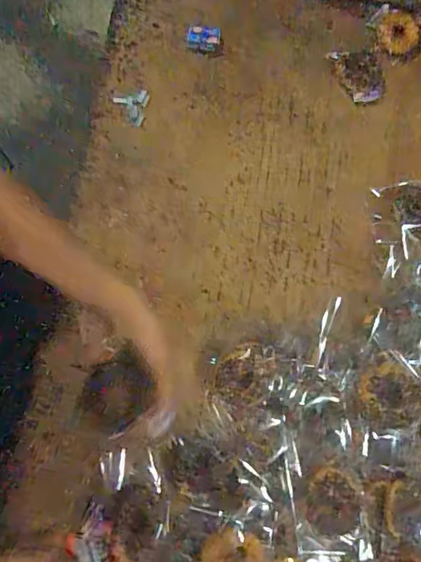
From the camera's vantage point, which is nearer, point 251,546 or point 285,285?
point 251,546

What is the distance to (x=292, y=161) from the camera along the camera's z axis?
2.979 ft

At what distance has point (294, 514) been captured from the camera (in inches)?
29.72

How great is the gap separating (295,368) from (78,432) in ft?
1.269

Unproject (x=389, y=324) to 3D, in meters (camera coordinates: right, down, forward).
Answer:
(0.301, 0.072, 0.819)

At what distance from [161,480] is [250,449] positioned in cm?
14.5

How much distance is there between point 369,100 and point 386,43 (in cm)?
12.6

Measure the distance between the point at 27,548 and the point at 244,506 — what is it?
392 millimetres

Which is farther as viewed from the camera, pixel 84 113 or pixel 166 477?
pixel 84 113

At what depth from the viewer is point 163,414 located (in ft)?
1.820

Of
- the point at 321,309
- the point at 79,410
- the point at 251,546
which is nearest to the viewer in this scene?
the point at 79,410

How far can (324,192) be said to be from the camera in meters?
0.903

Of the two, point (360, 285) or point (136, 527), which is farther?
point (360, 285)

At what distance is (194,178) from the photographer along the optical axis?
2.906 feet

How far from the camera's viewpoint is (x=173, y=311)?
2.729ft

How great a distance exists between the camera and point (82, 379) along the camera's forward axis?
530 mm

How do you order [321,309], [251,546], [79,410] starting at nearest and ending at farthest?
[79,410], [251,546], [321,309]

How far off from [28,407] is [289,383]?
1.389 feet

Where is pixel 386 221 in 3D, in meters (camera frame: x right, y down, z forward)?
(0.322, -0.109, 0.881)

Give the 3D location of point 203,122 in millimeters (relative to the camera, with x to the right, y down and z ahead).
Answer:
(-13, -303, 918)

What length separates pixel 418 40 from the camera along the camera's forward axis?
92.6 centimetres

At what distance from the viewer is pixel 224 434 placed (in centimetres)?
78.0

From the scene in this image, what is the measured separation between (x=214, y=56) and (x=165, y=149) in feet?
0.664
